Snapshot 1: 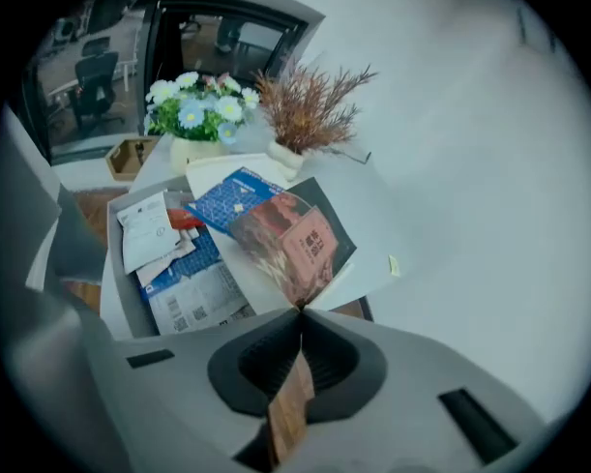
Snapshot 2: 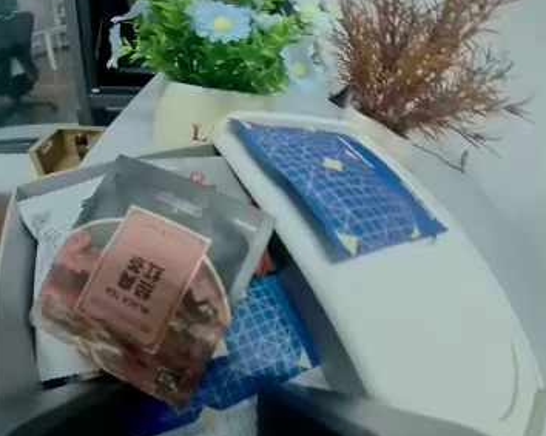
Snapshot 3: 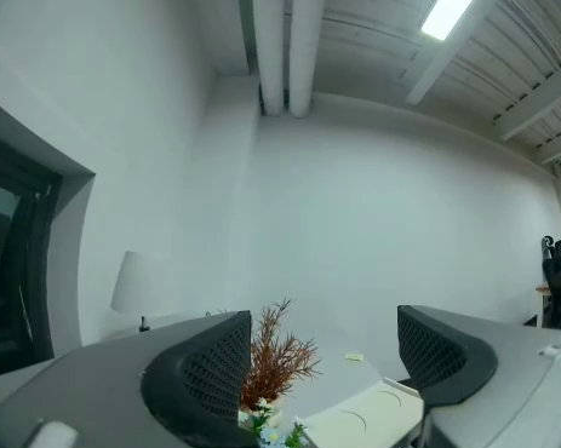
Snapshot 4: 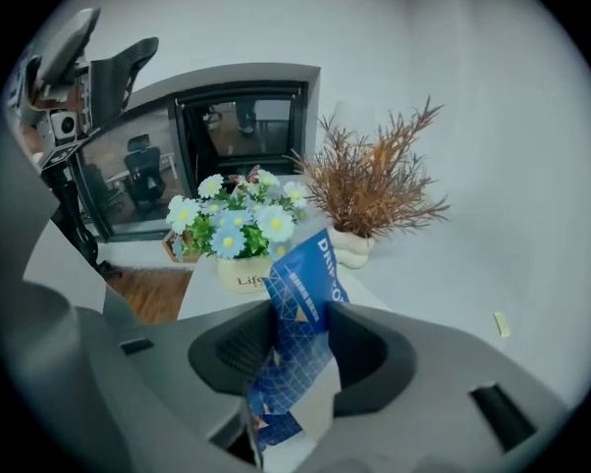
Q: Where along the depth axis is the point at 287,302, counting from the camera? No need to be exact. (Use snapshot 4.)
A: 10 cm, roughly.
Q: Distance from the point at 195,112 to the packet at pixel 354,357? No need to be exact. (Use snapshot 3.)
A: Around 161 cm, point to point.
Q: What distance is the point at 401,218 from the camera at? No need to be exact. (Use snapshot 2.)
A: That's 12 cm.
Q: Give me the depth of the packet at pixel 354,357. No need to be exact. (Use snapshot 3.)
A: It's roughly 55 cm from the lens.
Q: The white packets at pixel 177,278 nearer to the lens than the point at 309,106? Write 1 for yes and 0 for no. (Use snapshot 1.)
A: 1
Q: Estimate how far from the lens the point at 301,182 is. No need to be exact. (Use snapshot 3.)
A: It's roughly 129 cm from the lens.
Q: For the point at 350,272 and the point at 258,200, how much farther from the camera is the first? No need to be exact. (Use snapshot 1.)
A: Looks like 10 cm.
